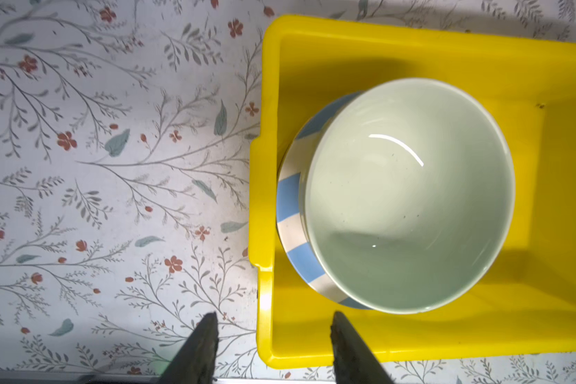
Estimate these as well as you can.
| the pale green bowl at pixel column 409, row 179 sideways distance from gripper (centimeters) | right 13.0 |
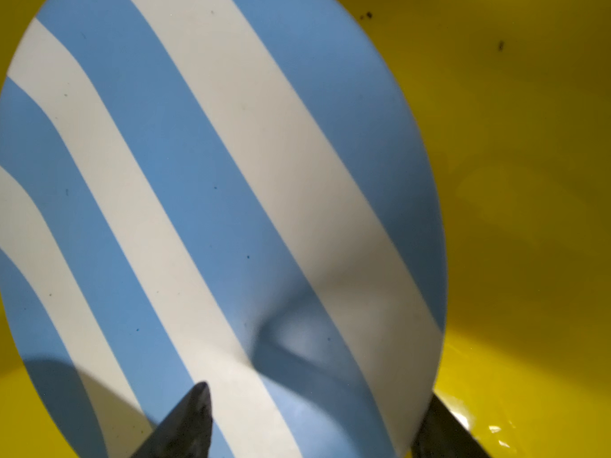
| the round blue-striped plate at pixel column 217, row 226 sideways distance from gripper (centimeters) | left 3.0 |
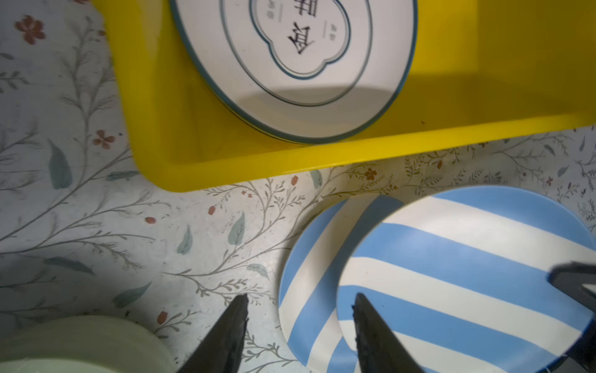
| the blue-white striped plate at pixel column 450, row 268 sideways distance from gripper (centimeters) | right 12.8 |
